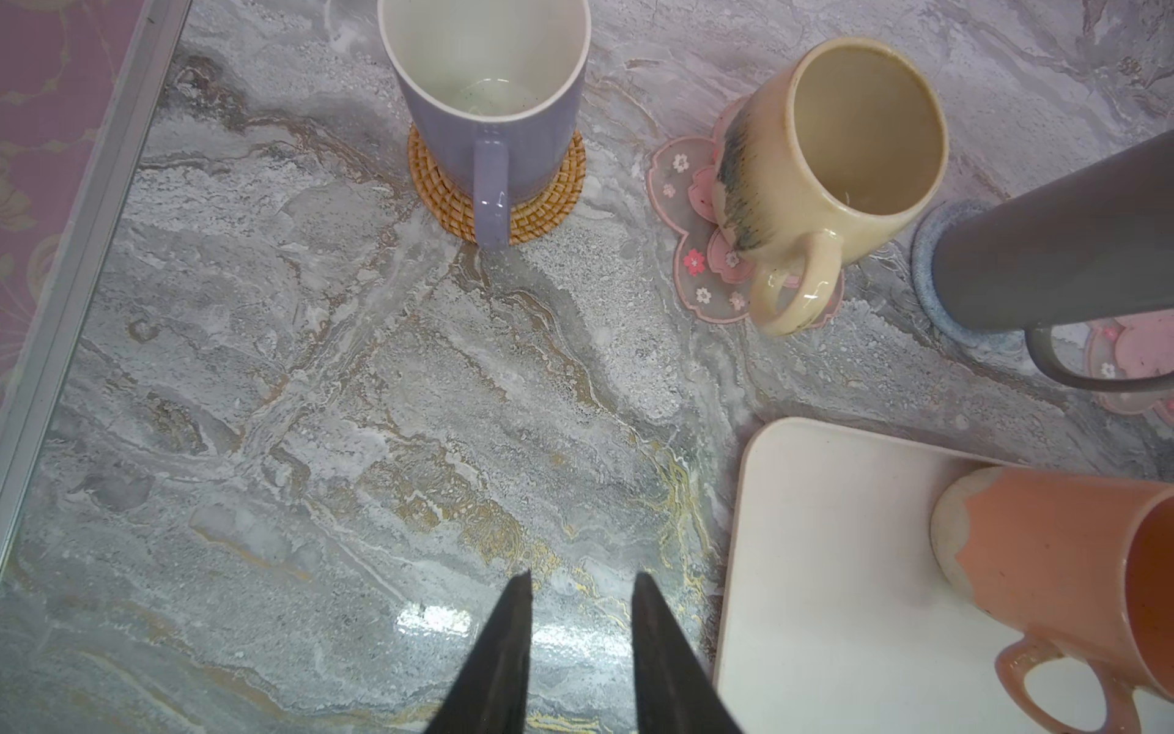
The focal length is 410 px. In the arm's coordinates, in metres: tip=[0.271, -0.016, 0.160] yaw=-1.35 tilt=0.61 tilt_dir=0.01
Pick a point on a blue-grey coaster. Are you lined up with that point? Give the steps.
Blue-grey coaster: pixel (924, 283)
Spot straight below the gripper: (541, 486)
Gap right in the picture ≈ 0.265 m
Gap up in the picture ≈ 0.123 m
Picture right, in the arm's axes = (cos(yaw), sin(yaw)) = (cos(-1.35), sin(-1.35)) = (0.219, -0.976)
Picture up, in the arm's axes = (-sin(yaw), cos(yaw)) = (0.976, 0.219)
Move = gap right · picture right + gap up · picture up = 0.265 · (0.219, -0.976) + 0.123 · (0.976, 0.219) = (0.178, -0.232) m
New position = tip + move = (0.271, -0.016) + (0.178, -0.232) = (0.449, -0.248) m
Distance to move = √(0.178² + (-0.232)²) = 0.292 m
Lined up (within 0.02 m)? 0.292 ≥ 0.02, so no
